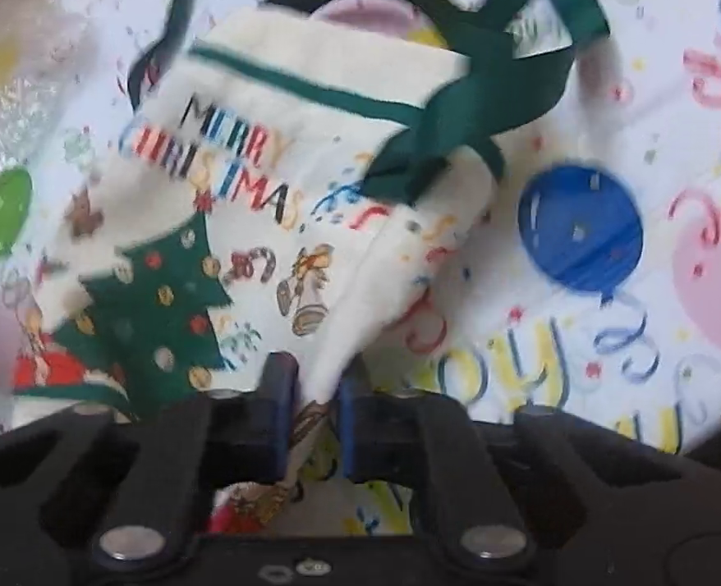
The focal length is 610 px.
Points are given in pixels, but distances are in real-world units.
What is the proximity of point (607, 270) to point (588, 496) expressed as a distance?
10.8 centimetres

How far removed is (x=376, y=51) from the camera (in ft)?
0.523

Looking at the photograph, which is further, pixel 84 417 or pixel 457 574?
pixel 84 417

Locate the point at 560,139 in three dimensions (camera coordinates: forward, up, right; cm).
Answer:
(17.7, 4.6, 6.2)

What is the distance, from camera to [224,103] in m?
0.167

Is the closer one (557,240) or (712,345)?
(712,345)

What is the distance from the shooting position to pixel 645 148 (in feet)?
0.554

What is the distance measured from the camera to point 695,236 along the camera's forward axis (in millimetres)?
157

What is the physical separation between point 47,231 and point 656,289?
0.754ft

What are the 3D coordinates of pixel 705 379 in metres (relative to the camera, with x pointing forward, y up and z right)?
(0.146, -0.025, 0.093)

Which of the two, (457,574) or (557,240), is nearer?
(457,574)

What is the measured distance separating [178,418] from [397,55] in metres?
0.118

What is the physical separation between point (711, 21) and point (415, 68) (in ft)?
0.372

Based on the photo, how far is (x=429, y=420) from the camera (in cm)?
9.2

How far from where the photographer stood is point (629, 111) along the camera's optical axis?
0.570 feet

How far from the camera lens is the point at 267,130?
163mm

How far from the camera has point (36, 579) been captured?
0.049m
